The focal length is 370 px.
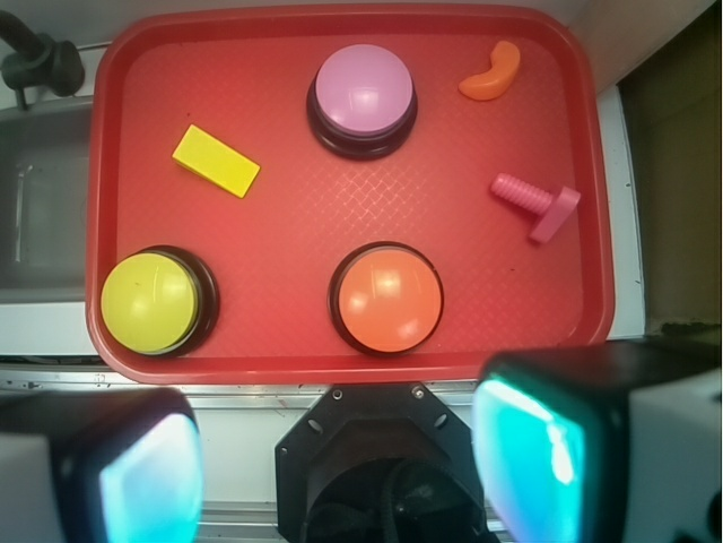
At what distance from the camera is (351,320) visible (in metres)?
0.262

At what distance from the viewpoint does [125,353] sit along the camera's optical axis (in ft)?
0.936

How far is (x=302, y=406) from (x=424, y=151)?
0.764 ft

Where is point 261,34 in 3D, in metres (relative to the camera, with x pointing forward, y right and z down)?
(0.316, -0.072, -0.212)

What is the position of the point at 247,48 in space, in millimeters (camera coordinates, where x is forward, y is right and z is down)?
(317, -84, -201)

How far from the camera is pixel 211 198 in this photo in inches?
12.02

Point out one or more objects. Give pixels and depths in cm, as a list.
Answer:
- yellow wedge (214, 160): 29.3 cm
- pink toy bolt (539, 203): 28.8 cm
- red tray (340, 359): 29.1 cm
- yellow button (153, 302): 25.6 cm
- pink button (364, 91): 27.8 cm
- orange button (390, 300): 26.2 cm

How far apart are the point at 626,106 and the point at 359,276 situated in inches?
11.50

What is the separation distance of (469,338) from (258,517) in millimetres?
224

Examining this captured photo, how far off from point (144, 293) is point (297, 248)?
11.8 cm

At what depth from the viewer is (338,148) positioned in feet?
0.975

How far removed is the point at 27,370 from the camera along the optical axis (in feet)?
1.000

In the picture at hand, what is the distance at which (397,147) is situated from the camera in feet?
0.997

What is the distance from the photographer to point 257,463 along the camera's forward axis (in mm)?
299

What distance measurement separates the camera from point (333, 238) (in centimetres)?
30.3
